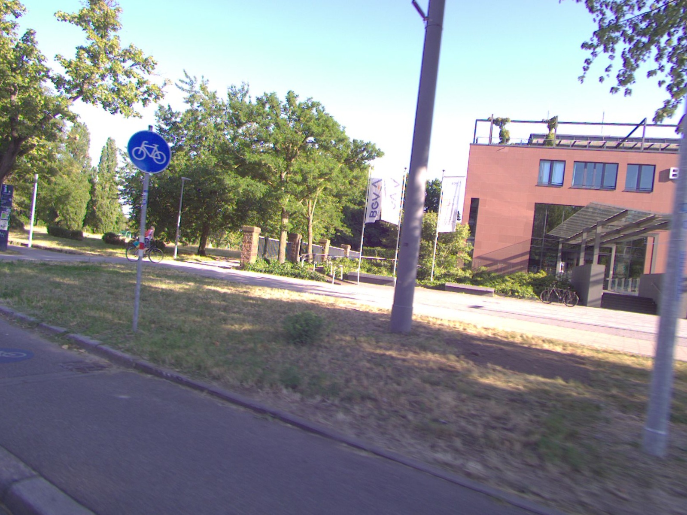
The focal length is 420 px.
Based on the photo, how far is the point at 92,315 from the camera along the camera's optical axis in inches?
292

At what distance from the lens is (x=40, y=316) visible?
7.25m

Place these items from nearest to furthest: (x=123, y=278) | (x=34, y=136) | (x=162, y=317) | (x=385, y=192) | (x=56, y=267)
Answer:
(x=162, y=317), (x=123, y=278), (x=56, y=267), (x=34, y=136), (x=385, y=192)

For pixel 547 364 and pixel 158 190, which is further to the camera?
pixel 158 190

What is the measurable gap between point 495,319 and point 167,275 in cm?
1132

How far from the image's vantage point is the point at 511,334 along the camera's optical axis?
9369mm

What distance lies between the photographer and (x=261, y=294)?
1299 centimetres

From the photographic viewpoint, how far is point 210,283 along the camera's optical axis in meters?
14.5

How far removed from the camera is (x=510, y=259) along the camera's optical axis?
37.3 metres

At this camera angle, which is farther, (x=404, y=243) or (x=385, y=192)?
(x=385, y=192)

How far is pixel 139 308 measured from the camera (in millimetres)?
8414

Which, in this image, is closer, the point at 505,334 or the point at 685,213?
the point at 685,213

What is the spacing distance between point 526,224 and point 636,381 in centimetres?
3353

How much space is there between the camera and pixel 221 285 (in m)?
14.2

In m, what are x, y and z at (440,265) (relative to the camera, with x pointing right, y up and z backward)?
(5.86, -0.48, -25.23)

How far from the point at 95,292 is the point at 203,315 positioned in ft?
11.7

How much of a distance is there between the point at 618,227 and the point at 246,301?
26029 millimetres

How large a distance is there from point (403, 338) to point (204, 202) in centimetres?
2354

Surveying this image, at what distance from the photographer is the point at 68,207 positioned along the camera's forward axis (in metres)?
43.3

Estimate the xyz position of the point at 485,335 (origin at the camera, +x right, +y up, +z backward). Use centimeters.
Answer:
(310, -164, -903)

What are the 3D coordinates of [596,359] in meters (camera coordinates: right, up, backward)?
(4.70, -1.82, -7.54)

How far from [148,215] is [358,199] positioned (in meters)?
25.0

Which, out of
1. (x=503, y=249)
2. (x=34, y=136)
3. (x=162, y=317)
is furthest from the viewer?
(x=503, y=249)
